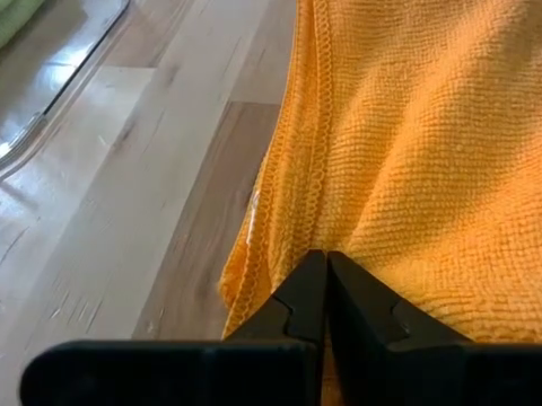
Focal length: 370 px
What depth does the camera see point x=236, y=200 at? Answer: 5.2in
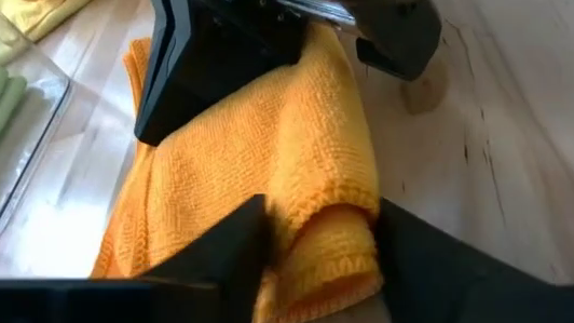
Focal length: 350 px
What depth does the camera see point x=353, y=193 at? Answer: 3.5in
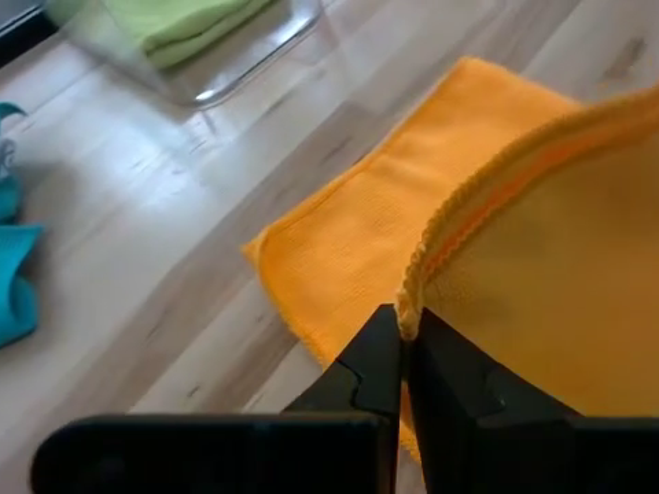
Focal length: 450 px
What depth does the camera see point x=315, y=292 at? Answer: 8.6in
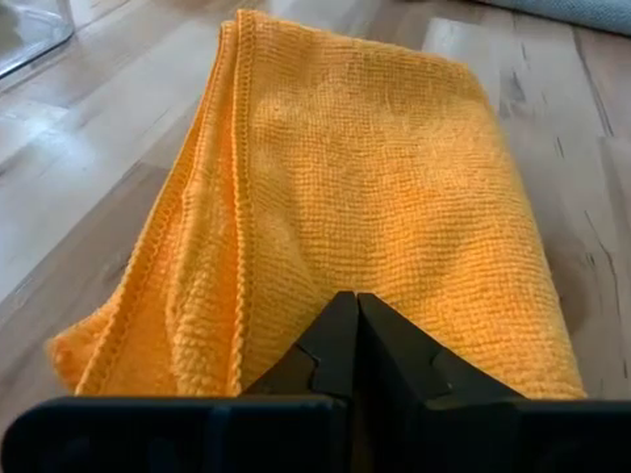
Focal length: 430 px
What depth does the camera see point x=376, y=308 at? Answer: 3.6in
